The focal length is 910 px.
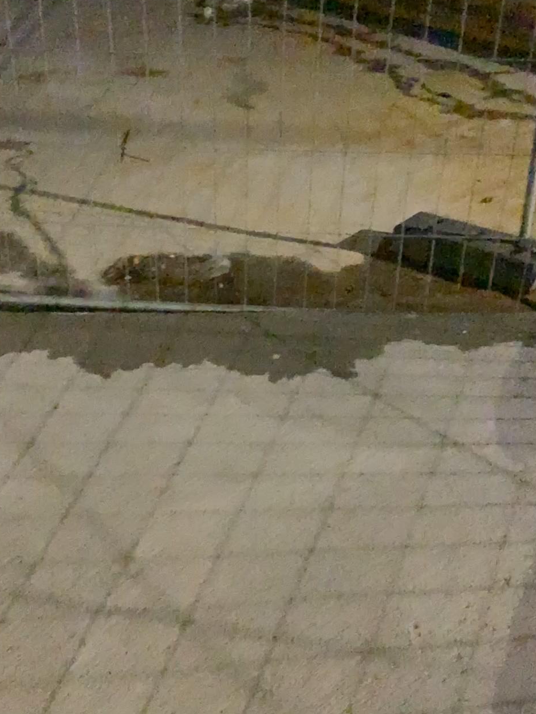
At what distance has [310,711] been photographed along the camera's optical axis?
1.70 metres

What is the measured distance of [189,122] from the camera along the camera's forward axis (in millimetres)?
2976

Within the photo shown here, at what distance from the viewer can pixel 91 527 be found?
7.17 ft

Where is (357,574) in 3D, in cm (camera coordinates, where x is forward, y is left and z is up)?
(203, -20, -48)

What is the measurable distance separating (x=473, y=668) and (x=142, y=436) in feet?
3.67

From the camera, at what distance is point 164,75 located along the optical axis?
2888 mm

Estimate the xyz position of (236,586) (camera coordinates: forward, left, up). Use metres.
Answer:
(2.00, 0.07, -0.50)

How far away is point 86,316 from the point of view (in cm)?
320

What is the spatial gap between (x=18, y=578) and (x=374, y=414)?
3.55ft

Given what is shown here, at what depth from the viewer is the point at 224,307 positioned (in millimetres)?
3244

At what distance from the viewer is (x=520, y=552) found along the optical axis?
2072 mm

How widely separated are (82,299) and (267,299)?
671mm

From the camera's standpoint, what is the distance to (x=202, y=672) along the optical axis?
1789mm

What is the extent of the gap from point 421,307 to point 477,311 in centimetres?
19

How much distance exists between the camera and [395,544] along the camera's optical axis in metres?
2.11

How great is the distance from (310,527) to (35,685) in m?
0.73

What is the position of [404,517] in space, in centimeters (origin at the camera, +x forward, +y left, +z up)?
(219, -33, -39)
